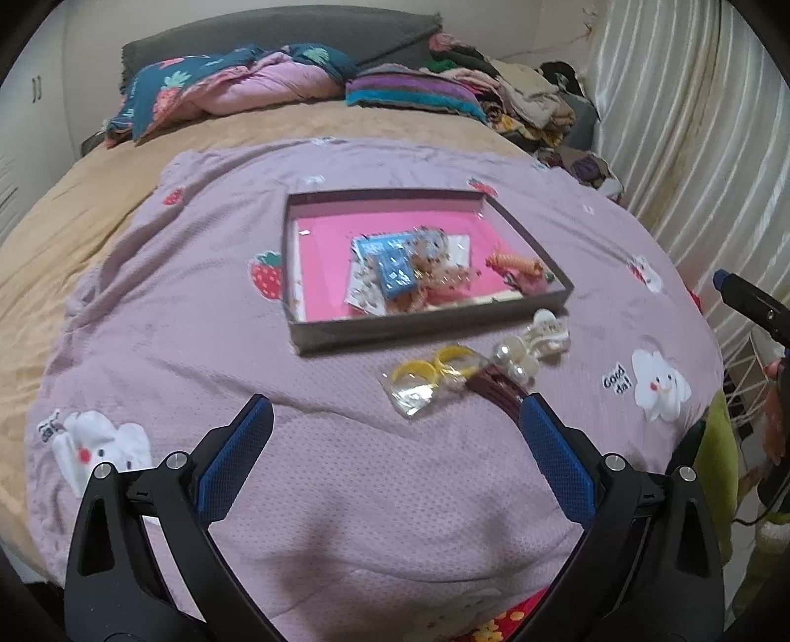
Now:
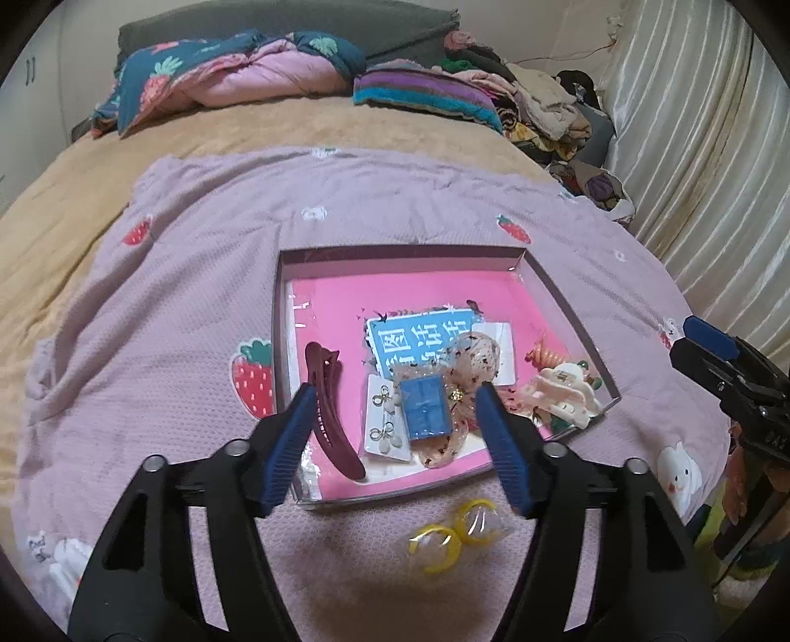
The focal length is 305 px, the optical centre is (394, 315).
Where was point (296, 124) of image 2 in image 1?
[297, 124]
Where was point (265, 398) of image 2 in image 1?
[274, 285]
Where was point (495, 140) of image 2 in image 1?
[477, 128]
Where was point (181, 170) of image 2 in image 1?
[202, 158]
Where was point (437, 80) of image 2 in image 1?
[422, 80]
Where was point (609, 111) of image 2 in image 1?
[591, 97]
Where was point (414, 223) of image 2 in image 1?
[394, 183]
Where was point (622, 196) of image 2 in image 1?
[609, 175]
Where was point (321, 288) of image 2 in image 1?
[319, 222]
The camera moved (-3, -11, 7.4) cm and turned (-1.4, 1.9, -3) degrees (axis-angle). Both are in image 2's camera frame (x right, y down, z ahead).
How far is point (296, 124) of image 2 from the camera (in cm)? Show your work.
In image 1: (297, 124)
Lens distortion: too large to triangulate
Estimated depth ≈ 65.3 cm
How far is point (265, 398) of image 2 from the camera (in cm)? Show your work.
In image 1: (274, 285)
Lens distortion: too large to triangulate
Estimated depth ≈ 21.8 cm
